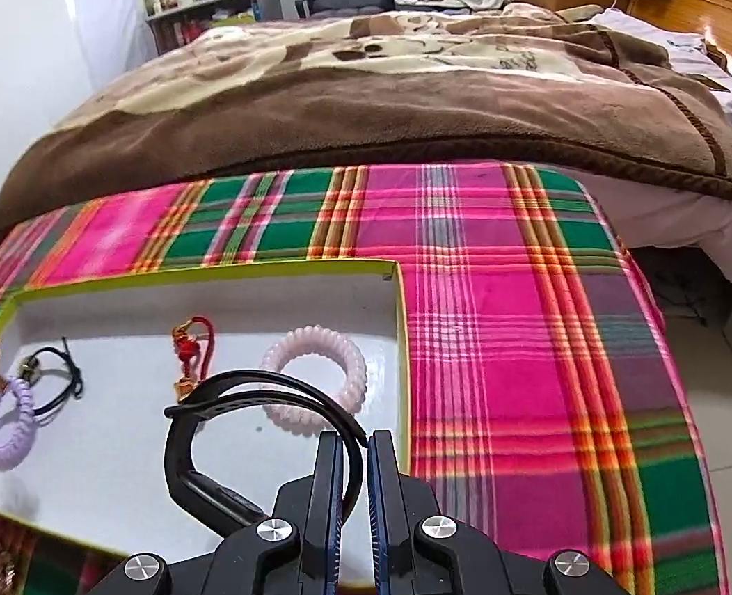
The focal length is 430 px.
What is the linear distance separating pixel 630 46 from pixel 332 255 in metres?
1.239

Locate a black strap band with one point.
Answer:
(193, 427)

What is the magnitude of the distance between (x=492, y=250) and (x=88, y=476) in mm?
269

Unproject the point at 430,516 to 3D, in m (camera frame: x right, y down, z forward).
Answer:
(0.014, 0.045, 0.080)

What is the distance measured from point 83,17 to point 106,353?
227.5cm

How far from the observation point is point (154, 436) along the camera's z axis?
0.605 ft

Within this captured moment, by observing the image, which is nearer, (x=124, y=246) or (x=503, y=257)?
(x=503, y=257)

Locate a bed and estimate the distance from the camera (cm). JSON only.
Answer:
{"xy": [423, 101], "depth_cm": 65.8}

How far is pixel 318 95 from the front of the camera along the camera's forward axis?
697mm

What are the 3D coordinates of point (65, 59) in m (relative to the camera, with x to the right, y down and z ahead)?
(-1.376, -1.165, 1.404)

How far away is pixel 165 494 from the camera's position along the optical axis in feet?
0.532

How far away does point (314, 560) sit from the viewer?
0.067 m

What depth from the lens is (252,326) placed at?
0.759ft

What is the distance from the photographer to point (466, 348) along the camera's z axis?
212 millimetres

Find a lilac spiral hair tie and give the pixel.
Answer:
[8,427]

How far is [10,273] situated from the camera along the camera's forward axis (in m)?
0.319

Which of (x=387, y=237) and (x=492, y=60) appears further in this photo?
(x=492, y=60)

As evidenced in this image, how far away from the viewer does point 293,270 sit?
223 mm

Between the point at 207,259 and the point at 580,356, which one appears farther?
the point at 207,259

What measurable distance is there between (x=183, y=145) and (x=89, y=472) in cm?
61.7
